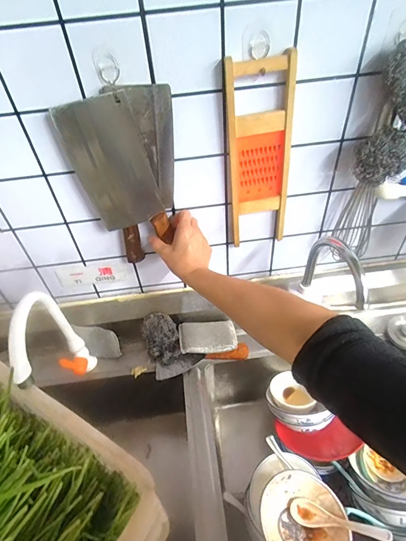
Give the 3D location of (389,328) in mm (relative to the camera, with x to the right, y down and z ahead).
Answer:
(435, 136, 792)

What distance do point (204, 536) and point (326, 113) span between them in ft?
2.395

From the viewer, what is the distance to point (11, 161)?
0.552 m

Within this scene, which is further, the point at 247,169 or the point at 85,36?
the point at 247,169

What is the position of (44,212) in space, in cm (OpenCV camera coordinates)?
(-29.1, -10.7, 62.2)

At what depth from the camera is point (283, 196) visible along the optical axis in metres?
0.631

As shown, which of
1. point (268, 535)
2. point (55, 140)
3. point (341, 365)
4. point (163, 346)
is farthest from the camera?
point (163, 346)

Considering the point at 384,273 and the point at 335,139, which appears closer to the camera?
the point at 335,139

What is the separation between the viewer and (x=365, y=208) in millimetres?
667

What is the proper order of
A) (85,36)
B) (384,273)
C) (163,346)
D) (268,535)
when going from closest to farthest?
(85,36), (268,535), (163,346), (384,273)

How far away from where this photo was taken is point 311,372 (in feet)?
1.145

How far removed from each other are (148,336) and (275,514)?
41.9 centimetres

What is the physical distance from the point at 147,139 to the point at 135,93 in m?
0.067

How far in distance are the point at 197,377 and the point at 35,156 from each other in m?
0.539

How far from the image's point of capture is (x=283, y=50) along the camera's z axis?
479 mm

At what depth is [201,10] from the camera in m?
0.437

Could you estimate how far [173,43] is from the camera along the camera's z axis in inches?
18.07

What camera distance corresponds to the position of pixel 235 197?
2.067 ft

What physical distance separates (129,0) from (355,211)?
525 millimetres

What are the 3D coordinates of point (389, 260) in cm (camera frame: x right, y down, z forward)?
(44.4, -2.3, 80.8)

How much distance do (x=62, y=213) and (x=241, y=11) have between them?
0.427 metres

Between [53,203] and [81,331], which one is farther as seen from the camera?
[81,331]

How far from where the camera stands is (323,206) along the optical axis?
26.82 inches
